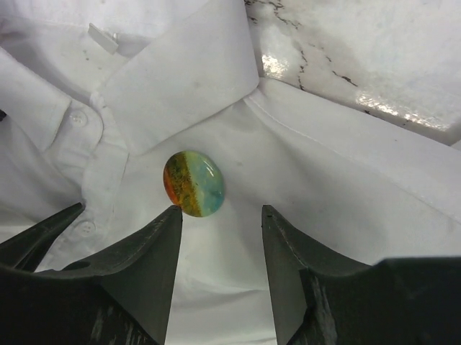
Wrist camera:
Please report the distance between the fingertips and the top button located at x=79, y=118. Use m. ~0.118 meters.
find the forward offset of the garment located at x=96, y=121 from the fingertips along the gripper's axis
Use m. ~0.068 meters.
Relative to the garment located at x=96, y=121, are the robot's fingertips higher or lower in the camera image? Lower.
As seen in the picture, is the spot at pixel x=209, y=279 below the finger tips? Yes.
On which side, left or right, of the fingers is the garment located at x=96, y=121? Left.
